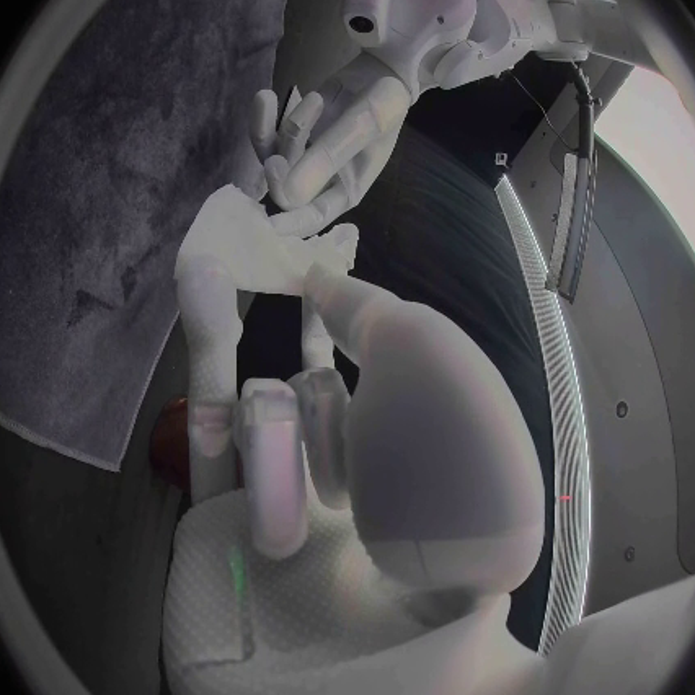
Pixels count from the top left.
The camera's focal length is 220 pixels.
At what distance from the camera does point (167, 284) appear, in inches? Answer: Around 5.9 inches.
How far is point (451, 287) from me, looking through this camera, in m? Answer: Around 1.180 metres.
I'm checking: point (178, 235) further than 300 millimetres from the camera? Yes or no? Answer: No.
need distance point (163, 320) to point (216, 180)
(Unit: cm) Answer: Around 11.6 centimetres.
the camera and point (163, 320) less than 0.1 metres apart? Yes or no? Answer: No.
